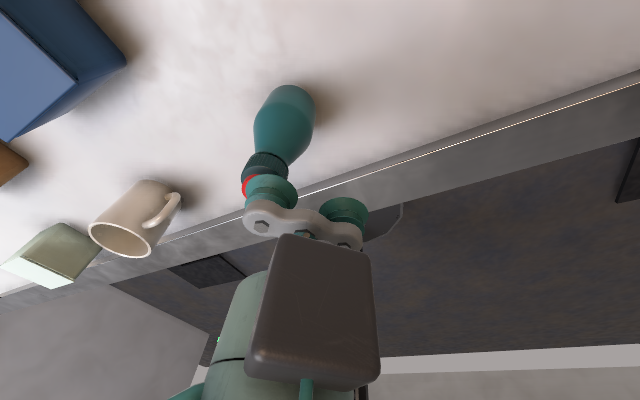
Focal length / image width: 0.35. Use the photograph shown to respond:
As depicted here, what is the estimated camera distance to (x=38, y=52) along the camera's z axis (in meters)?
0.19

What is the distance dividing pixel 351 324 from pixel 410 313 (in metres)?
2.96

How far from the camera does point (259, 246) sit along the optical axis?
195.7 centimetres

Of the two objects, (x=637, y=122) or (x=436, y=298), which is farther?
(x=436, y=298)

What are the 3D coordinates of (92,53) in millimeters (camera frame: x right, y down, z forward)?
(-214, -138, 226)

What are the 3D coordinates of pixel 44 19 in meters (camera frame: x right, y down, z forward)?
(-0.228, -0.150, 0.199)

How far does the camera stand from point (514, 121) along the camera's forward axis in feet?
0.86

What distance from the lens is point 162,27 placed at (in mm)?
239

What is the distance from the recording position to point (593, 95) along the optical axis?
0.777 feet

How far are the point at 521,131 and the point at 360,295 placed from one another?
0.30 m

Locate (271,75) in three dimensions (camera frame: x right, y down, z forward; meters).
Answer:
(-0.053, -0.136, 0.262)

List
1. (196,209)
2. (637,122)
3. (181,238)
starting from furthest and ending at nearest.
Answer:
(181,238)
(196,209)
(637,122)

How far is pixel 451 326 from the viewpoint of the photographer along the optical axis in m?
2.74

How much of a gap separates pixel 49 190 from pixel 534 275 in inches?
108.51

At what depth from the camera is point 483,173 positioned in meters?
0.30

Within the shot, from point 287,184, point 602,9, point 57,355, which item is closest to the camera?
point 287,184

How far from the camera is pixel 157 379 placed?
2.81 m

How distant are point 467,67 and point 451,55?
0.072 ft

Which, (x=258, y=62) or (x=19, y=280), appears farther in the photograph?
(x=19, y=280)

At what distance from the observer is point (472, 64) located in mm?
241

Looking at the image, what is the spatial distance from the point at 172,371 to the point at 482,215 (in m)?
3.79

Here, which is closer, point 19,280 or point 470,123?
point 470,123

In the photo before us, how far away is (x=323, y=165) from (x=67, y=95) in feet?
0.88
